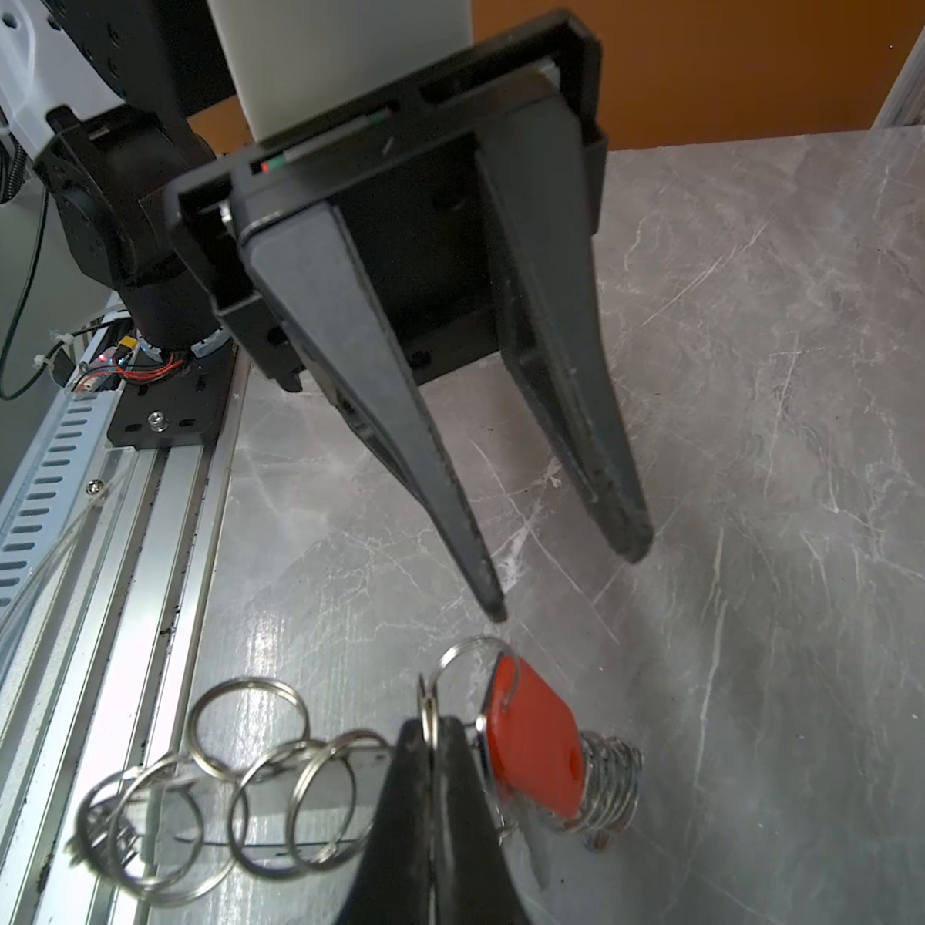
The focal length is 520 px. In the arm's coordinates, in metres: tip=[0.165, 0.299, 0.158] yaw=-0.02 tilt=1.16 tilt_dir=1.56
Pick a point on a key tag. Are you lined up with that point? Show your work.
Key tag: at (535, 745)
Spot straight below the gripper: (434, 834)
Offset right in the picture ≈ 0.024 m
Offset up in the picture ≈ 0.004 m
Picture right, in the arm's axes = (cos(yaw), sin(yaw)) = (cos(-0.02), sin(-0.02)) = (1.000, -0.020)
Picture up, in the arm's axes = (-sin(yaw), cos(yaw)) = (0.020, 1.000)
Move = offset right · picture right + offset up · picture up = 0.024 · (1.000, -0.020) + 0.004 · (0.020, 1.000) = (0.024, 0.004) m
New position = tip + move = (0.165, 0.299) + (0.024, 0.004) = (0.189, 0.303) m
Distance to move = √(0.024² + 0.004²) = 0.024 m
Lined up (within 0.02 m)? 0.024 ≥ 0.02, so no
